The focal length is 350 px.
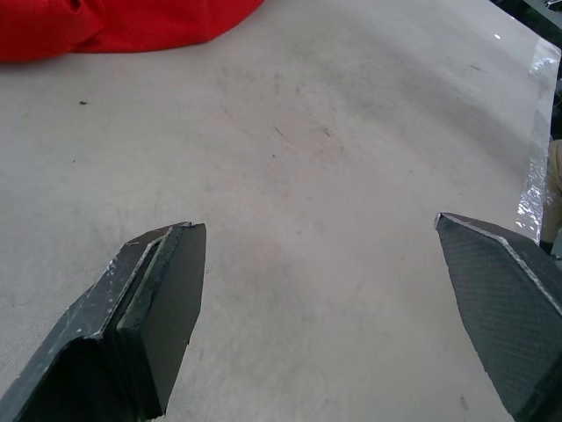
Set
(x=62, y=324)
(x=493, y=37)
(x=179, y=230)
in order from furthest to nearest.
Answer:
(x=493, y=37) → (x=179, y=230) → (x=62, y=324)

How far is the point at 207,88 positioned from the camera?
0.673 ft

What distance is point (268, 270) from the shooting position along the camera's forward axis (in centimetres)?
15.4

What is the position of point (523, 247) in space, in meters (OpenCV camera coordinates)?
(0.050, 0.008, 0.070)

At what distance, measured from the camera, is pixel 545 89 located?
1.366 feet

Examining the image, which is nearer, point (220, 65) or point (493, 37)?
point (220, 65)

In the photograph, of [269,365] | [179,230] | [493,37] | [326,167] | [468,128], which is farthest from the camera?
[493,37]

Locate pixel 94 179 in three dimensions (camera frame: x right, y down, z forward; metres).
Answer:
(-0.081, -0.013, 0.148)

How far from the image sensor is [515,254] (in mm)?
68

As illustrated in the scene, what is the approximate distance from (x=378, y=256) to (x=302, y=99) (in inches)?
4.59

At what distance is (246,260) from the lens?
153 millimetres

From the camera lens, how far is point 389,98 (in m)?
0.273

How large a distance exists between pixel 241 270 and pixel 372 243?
2.93 inches

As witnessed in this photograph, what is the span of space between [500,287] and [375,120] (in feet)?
0.643

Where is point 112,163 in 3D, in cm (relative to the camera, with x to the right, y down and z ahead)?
(-7.6, -2.0, 15.5)

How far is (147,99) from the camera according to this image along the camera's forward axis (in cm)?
18.3

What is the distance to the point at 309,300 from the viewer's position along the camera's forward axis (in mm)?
153

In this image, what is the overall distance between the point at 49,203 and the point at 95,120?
0.049 m

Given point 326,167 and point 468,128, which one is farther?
point 468,128

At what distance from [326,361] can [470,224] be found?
0.282 ft

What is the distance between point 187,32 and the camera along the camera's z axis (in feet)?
0.705

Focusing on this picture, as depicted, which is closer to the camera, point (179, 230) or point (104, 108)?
point (179, 230)

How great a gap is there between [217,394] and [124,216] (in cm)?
7.9
